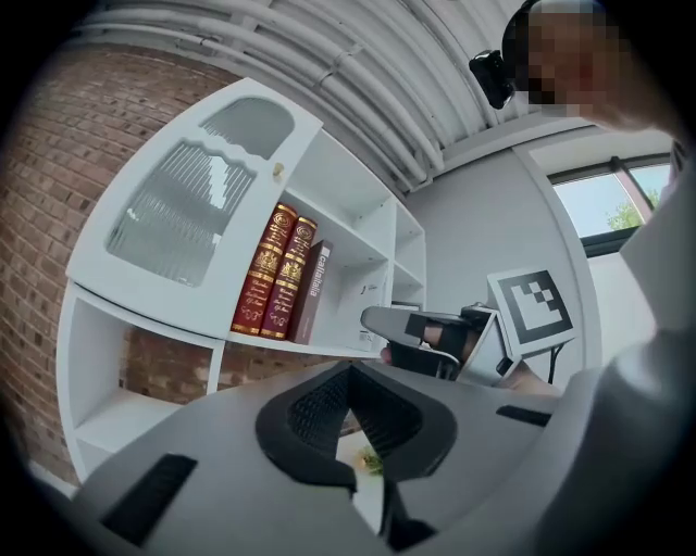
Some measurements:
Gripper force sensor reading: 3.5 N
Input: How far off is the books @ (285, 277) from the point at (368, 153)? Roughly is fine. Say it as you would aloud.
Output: one thousand two hundred eighty-three millimetres
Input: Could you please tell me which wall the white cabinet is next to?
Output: The white cabinet is next to the brick wall.
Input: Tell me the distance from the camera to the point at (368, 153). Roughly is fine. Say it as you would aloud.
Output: one thousand ninety-six millimetres
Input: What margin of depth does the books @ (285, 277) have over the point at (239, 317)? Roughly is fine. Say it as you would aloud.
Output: sixty-seven millimetres
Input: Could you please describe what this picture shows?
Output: A wide-angle view from a gripper shows a white shelving cabinet with a ribbed-glass door and some books, beside a brick wall, with a person wearing a head-mounted device and another gripper device at the right.
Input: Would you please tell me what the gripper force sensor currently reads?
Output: The gripper force sensor reads 3.5 N.
